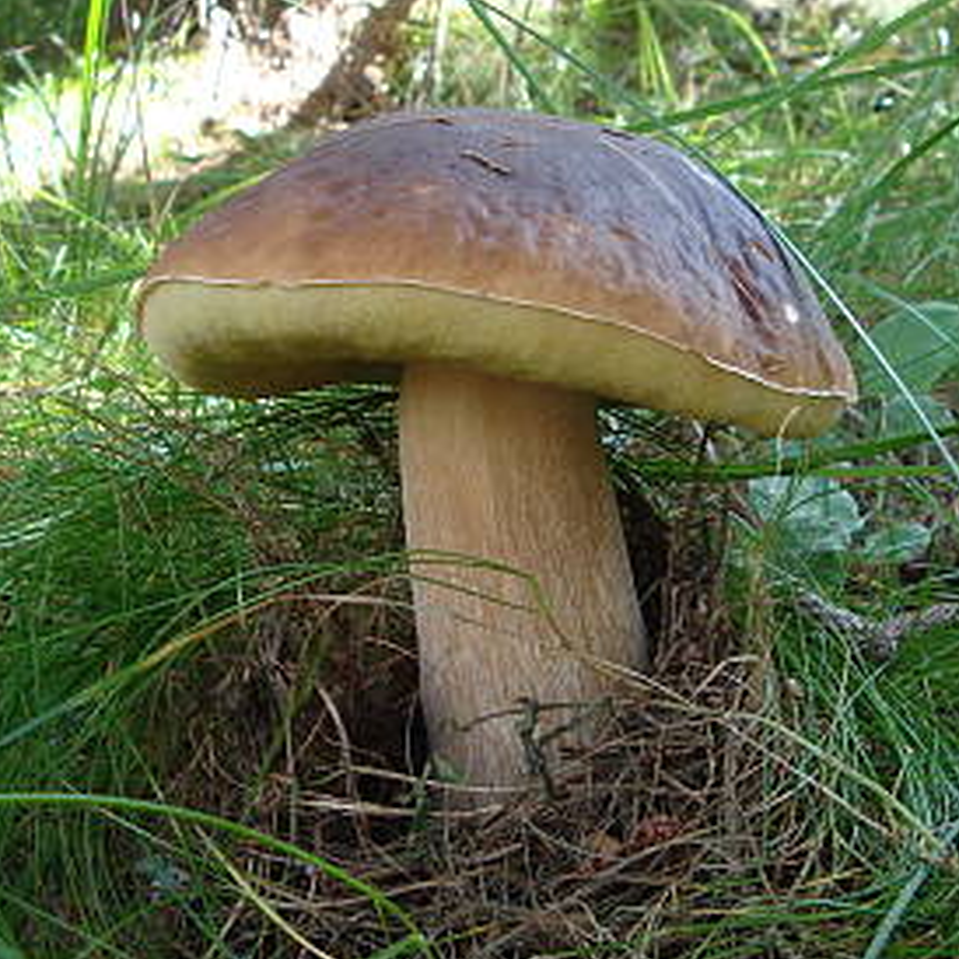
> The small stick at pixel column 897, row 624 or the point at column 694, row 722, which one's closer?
the point at column 694, row 722
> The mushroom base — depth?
0.378 metres
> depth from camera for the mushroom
0.354 metres
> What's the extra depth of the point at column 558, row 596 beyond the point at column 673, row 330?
0.065 metres
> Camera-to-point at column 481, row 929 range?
0.337 metres
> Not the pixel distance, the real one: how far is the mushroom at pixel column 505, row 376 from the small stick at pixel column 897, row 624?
0.143 metres
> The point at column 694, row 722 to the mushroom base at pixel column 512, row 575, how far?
0.051 metres
